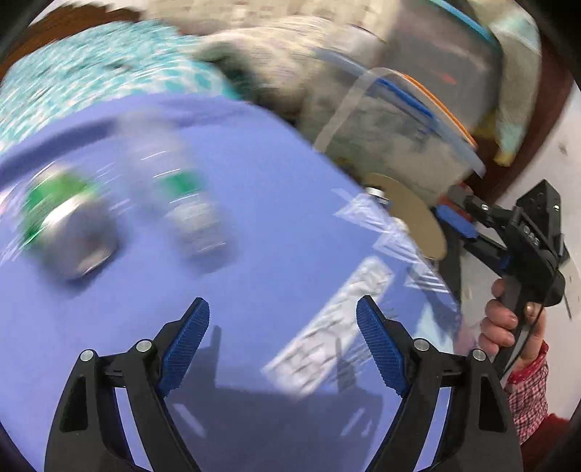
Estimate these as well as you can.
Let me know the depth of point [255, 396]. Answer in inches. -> 5 in
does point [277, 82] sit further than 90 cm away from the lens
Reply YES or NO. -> NO
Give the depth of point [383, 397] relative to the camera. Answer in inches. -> 6 in
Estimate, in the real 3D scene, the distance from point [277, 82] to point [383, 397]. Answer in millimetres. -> 597 mm
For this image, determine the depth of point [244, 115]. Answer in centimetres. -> 34 cm
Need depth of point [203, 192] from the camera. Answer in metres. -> 0.22 m
